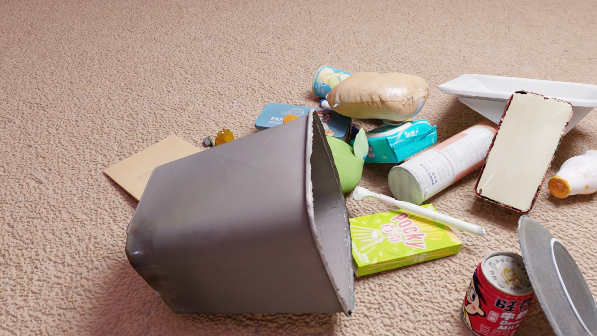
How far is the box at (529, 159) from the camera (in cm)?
63.0
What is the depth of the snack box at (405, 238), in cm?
60.7
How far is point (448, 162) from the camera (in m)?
0.670
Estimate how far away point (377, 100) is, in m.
0.719
